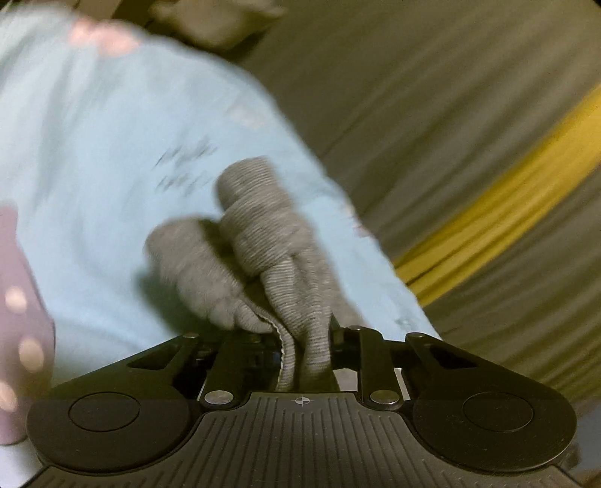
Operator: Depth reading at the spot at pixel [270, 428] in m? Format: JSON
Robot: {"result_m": 0.051}
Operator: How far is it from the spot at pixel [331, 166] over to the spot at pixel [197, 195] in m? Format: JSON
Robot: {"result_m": 1.042}
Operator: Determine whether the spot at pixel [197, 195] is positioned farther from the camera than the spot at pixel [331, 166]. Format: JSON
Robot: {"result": false}
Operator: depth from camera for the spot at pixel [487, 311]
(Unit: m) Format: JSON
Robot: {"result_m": 1.122}
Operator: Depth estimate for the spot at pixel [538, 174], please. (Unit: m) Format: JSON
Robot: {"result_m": 0.834}
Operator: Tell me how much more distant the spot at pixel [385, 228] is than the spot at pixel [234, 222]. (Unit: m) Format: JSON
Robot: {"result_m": 1.058}
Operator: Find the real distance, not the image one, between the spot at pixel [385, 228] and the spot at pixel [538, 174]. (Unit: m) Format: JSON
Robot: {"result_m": 0.731}
